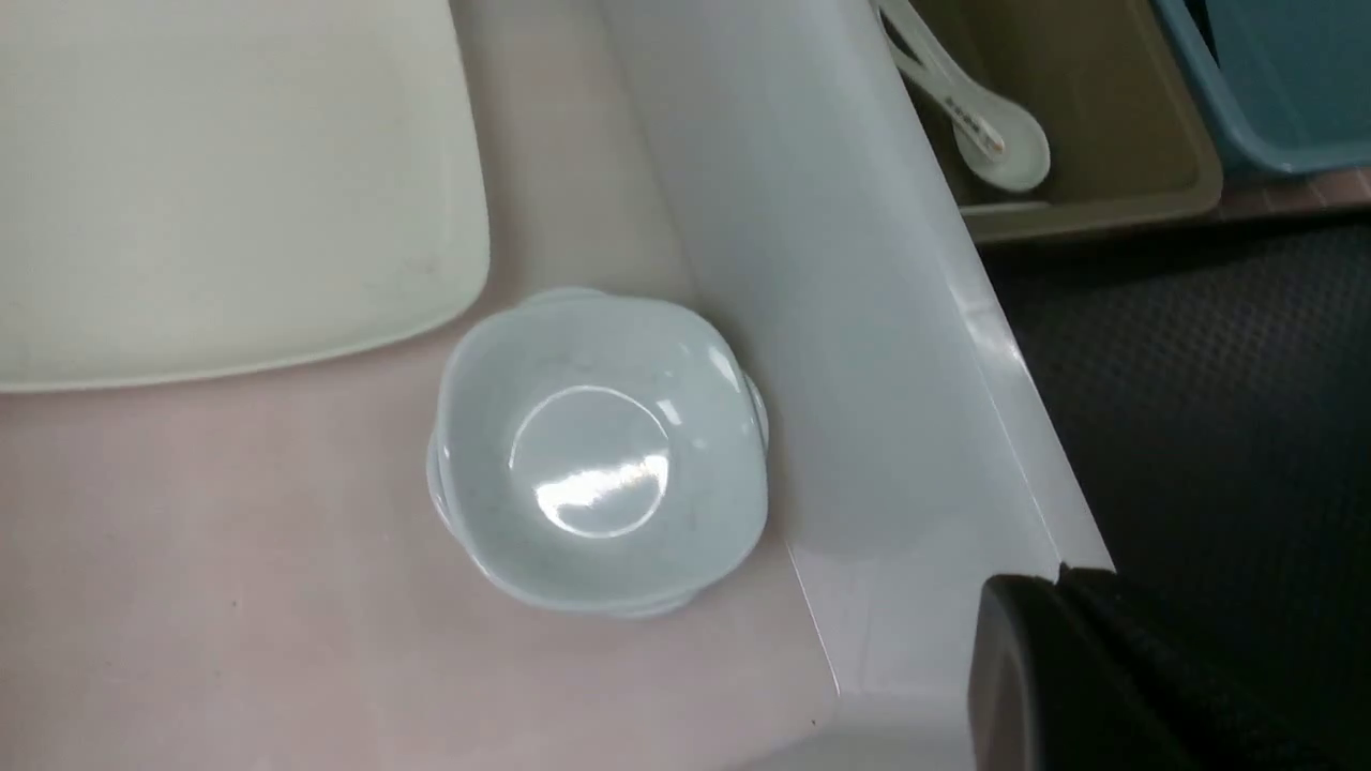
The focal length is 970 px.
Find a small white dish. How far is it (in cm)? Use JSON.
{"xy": [597, 467], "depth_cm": 39.4}
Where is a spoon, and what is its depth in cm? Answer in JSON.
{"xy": [1002, 140], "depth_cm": 51.9}
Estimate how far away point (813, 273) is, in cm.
37.0
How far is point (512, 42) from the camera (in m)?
0.46
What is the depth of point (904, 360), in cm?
33.0
